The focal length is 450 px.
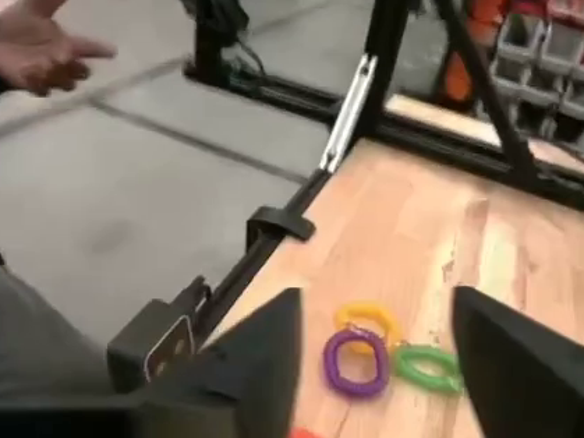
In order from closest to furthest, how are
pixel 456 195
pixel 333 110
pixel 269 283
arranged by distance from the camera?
pixel 269 283, pixel 456 195, pixel 333 110

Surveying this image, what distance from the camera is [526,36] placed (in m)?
1.888

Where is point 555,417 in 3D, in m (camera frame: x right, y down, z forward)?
(0.037, 0.028, 0.058)

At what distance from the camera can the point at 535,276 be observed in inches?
16.99

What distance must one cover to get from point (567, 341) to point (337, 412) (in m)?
0.256

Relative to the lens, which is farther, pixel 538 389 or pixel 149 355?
pixel 149 355

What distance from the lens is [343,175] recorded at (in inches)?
21.55

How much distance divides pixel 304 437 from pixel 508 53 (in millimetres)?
2087

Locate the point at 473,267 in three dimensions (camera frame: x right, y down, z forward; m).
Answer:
(0.183, 0.048, 0.434)

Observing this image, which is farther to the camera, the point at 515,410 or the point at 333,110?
the point at 333,110

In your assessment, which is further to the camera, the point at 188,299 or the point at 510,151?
the point at 510,151

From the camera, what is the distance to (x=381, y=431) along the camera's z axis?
0.288 m

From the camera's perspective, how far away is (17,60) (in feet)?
1.564

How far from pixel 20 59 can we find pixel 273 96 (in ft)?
1.074

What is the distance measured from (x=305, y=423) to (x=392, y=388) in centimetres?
6.9

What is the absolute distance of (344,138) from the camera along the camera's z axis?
1.832 feet

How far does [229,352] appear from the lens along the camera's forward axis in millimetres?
72

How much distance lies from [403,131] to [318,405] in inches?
16.94

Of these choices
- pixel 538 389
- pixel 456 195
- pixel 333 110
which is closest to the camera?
pixel 538 389

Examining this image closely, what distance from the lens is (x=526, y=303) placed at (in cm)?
39.8

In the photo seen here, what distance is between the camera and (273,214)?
0.456m

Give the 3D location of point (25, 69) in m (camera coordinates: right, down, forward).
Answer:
(-0.264, -0.149, 0.476)
